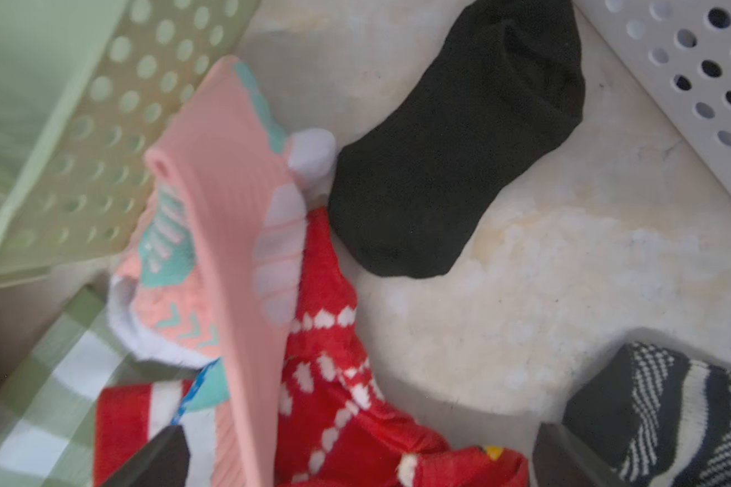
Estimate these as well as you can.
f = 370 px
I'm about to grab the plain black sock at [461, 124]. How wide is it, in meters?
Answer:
The width of the plain black sock at [461, 124] is 0.066 m.
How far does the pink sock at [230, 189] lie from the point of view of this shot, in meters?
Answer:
Along the camera's viewing axis, the pink sock at [230, 189] is 0.131 m out.
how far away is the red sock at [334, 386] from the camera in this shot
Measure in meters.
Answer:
Looking through the camera, the red sock at [334, 386] is about 0.188 m away.
